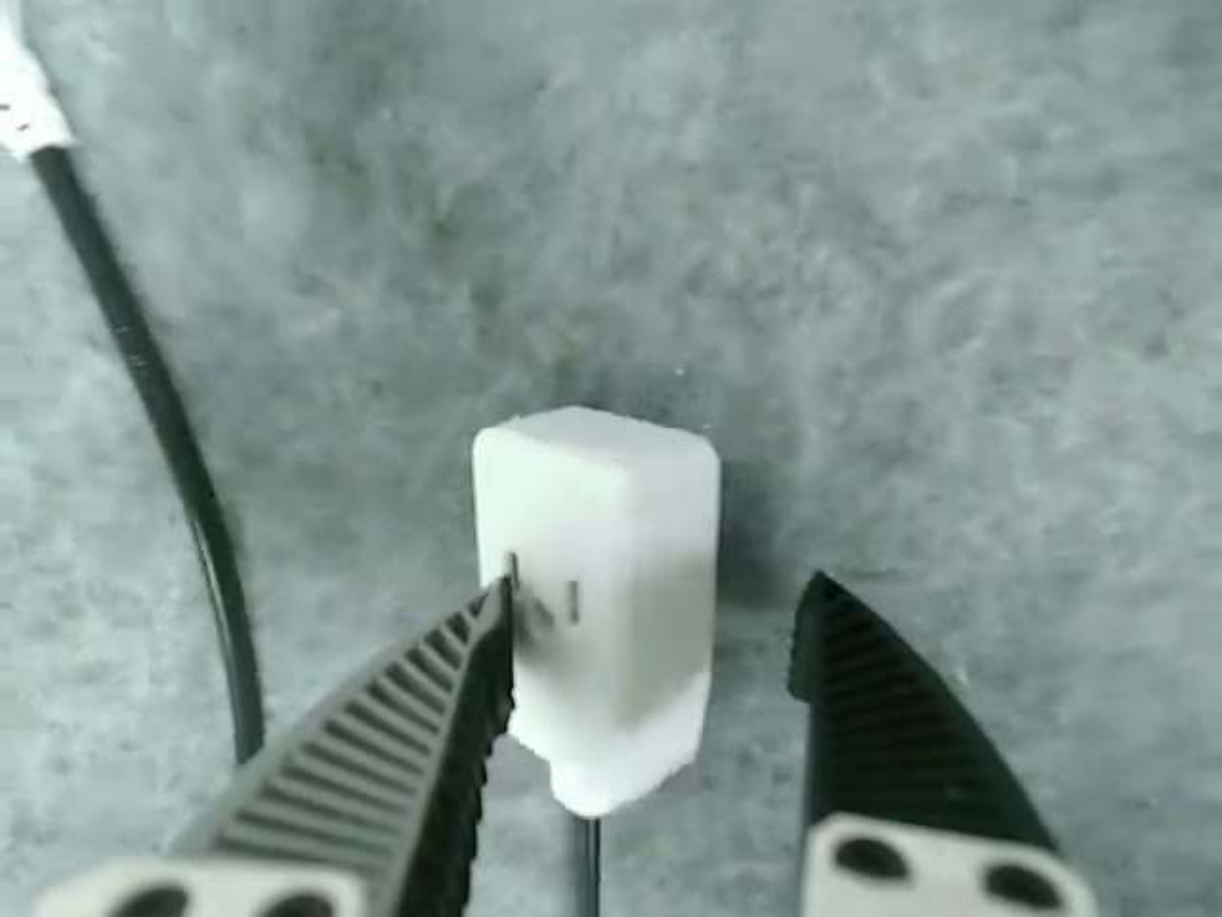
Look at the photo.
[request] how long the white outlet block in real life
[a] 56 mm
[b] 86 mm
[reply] a
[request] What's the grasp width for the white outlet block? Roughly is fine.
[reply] 28 mm
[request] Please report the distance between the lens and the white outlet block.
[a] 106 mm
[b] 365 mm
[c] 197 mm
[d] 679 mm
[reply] a
